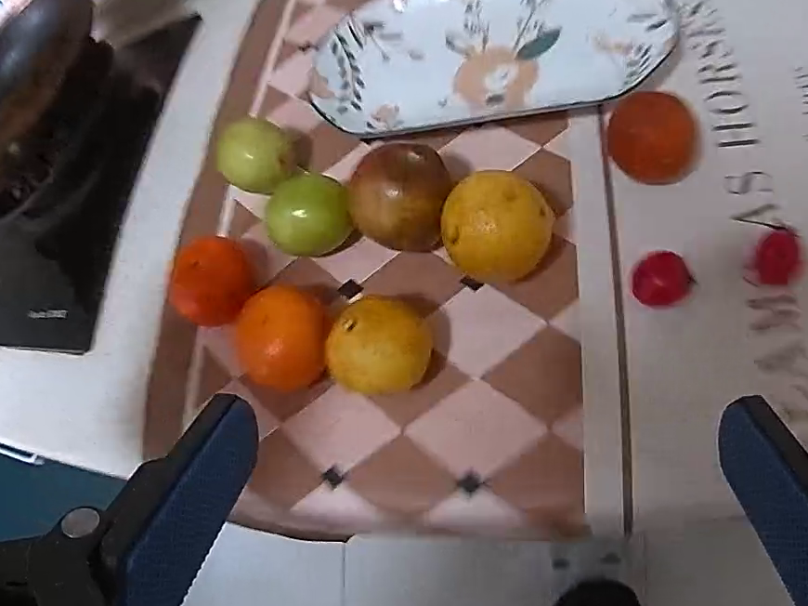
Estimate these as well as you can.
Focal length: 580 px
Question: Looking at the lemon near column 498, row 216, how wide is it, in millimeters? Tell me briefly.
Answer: Close to 59mm.

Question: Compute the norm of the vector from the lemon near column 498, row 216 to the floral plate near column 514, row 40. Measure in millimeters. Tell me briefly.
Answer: Estimated: 174mm.

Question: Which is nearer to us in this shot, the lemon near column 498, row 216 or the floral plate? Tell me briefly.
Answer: The lemon.

